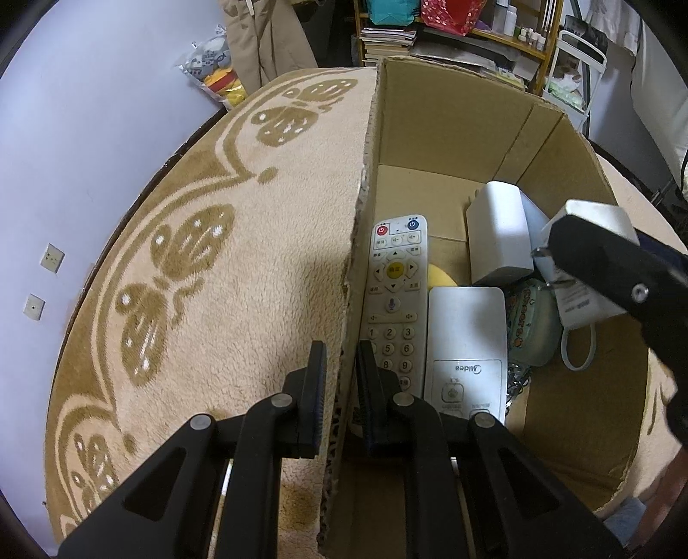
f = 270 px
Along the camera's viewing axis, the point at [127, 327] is 205 mm out.
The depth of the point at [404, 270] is 162 mm.
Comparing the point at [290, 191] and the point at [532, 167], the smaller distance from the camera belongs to the point at [532, 167].
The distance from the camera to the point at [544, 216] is 146 mm.
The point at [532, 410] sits 140 mm from the camera.
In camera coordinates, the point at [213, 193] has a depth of 256 mm.
